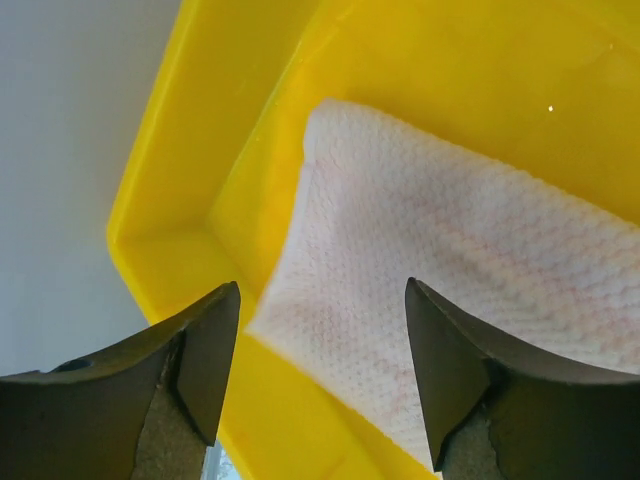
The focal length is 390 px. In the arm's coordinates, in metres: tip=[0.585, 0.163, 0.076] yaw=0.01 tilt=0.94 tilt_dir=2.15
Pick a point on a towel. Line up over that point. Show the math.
Towel: at (396, 204)
Spot straight below the gripper: (373, 272)
Offset right in the image ≈ 0.011 m
Offset up in the image ≈ 0.031 m
Image right, in the arm's axes = (cos(yaw), sin(yaw)) = (cos(0.01), sin(0.01)) = (1.000, 0.010)
Image up, in the arm's axes = (-sin(yaw), cos(yaw)) = (-0.010, 1.000)
Move = offset right × image right + offset up × image up = 0.011 × (1.000, 0.010) + 0.031 × (-0.010, 1.000) = (0.011, 0.031) m
Target = tip + move = (0.585, 0.163) + (0.011, 0.031) = (0.596, 0.194) m
Length of the move = √(0.011² + 0.031²) = 0.033 m
Already lined up (within 0.02 m)? 0.033 ≥ 0.02, so no
